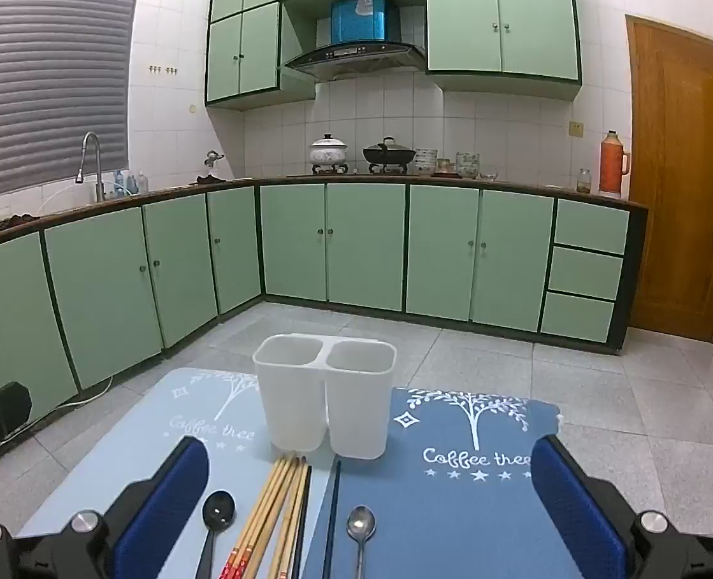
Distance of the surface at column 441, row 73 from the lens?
5.9 feet
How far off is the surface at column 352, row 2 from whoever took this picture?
6.4 feet
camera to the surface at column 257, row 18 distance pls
6.8 feet
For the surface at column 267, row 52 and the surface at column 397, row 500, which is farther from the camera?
the surface at column 267, row 52
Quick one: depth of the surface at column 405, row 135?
7.8 feet
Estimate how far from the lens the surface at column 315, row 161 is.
7.6 feet
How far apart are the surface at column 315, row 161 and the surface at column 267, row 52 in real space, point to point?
2.7 feet
